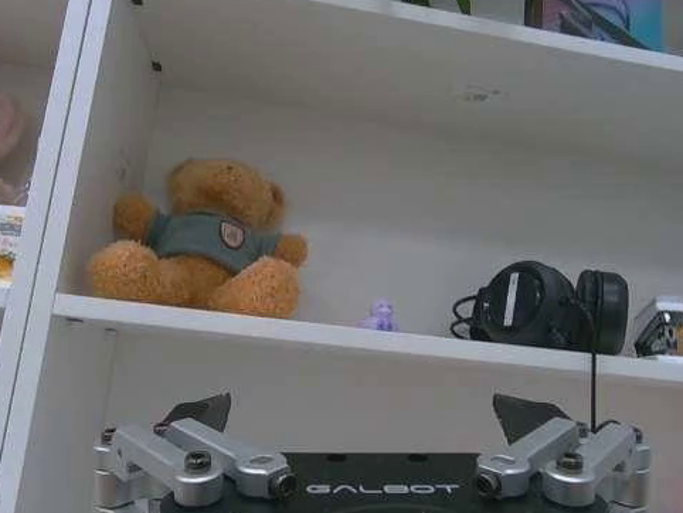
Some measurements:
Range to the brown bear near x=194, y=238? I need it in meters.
About 0.614 meters from the camera.

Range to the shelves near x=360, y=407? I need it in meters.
About 0.730 meters from the camera.

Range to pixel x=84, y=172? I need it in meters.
About 0.518 meters from the camera.

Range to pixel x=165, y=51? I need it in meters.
About 0.691 meters from the camera.

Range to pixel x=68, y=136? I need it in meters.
About 0.505 meters from the camera.

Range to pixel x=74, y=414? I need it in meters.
About 0.567 meters from the camera.

